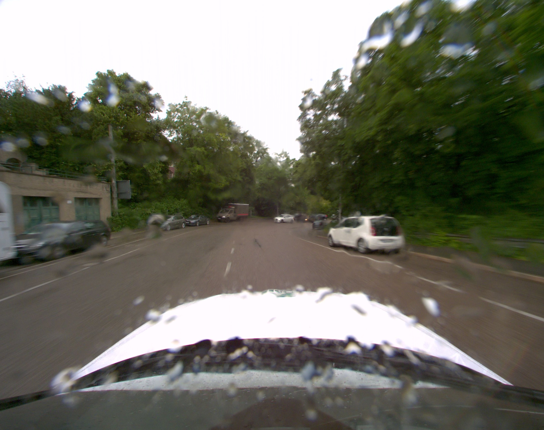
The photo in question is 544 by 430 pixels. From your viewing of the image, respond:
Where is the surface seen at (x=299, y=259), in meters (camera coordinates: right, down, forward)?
(0.78, 1.51, 6.80)

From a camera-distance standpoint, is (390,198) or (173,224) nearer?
(390,198)

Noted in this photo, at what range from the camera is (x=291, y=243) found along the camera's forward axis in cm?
1112

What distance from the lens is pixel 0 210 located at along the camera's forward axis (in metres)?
5.89

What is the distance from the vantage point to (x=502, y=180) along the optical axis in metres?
8.02

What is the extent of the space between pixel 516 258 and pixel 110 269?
1171cm

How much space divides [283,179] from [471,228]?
3483cm

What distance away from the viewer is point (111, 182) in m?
18.3

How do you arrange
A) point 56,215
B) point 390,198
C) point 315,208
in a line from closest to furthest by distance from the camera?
point 390,198
point 56,215
point 315,208

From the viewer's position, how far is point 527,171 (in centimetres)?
738

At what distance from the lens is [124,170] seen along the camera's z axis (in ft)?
73.0

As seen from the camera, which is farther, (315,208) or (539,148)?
(315,208)

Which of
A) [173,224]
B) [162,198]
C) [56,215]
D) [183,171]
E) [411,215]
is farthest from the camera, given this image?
[183,171]

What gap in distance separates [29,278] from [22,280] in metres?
0.12

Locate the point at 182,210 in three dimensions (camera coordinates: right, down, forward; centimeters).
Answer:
(-1280, -42, 2791)

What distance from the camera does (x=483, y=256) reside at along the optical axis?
6.13 m

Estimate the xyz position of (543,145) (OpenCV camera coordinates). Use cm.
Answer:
(951, -240, 723)

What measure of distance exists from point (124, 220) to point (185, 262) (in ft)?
53.1

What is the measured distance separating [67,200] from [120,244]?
6707 mm

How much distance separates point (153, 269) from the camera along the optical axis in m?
6.16

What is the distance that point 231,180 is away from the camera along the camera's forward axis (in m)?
32.9

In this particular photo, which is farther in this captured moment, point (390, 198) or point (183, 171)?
point (183, 171)

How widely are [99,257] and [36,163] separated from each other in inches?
704
